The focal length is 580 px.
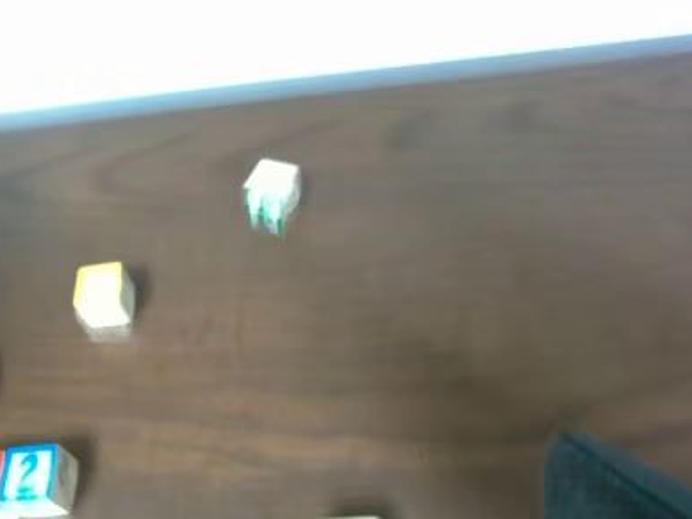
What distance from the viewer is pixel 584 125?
1.540 ft

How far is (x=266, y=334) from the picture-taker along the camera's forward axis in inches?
14.29

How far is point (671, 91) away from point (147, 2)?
0.427m

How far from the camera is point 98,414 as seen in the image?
330 millimetres

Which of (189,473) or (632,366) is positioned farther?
(632,366)

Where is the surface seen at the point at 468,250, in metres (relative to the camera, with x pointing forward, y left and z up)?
(0.399, -0.078, 0.006)

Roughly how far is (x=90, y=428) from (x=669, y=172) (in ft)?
1.379

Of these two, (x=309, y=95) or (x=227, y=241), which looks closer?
(x=227, y=241)

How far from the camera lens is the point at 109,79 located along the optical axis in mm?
530

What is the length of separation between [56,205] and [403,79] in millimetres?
312

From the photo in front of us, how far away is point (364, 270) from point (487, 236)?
0.086 metres

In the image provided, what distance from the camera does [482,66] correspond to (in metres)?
0.520

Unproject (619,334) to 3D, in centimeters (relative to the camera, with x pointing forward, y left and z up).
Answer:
(36.0, -15.5, -4.3)

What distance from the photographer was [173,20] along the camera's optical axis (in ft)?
1.610

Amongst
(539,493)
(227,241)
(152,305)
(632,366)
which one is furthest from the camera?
(227,241)

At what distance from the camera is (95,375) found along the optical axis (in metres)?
0.346

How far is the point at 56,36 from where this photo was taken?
0.493 meters

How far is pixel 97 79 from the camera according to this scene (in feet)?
1.734

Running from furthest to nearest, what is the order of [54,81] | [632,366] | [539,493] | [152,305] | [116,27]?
[54,81] > [116,27] > [152,305] > [632,366] > [539,493]

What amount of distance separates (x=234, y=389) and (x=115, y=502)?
0.090 meters

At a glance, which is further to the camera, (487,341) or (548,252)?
(548,252)

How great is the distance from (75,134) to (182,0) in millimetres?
150

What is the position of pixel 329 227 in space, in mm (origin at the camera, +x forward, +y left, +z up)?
(415, 14, 23)
